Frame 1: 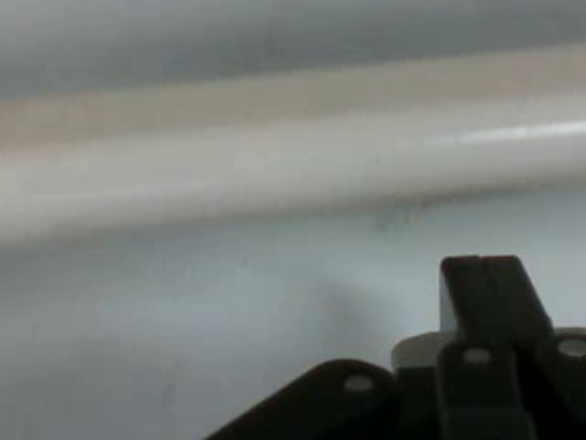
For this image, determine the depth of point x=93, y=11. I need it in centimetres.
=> 26.1 cm
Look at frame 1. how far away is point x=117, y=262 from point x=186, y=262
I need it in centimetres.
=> 1.5 cm
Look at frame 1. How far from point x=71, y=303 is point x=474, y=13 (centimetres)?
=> 11.4 cm
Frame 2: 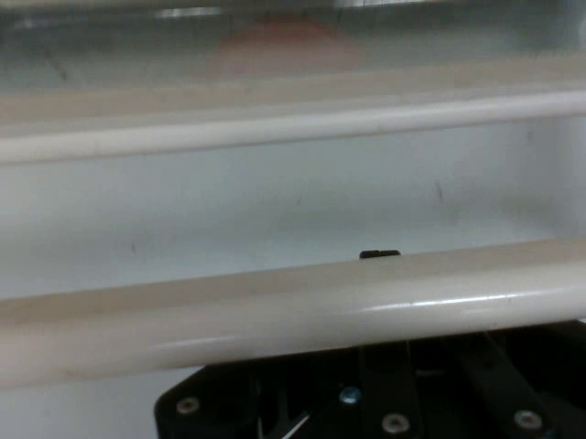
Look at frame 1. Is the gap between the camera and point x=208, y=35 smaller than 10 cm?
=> no
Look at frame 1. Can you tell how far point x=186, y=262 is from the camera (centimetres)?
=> 24.2 cm
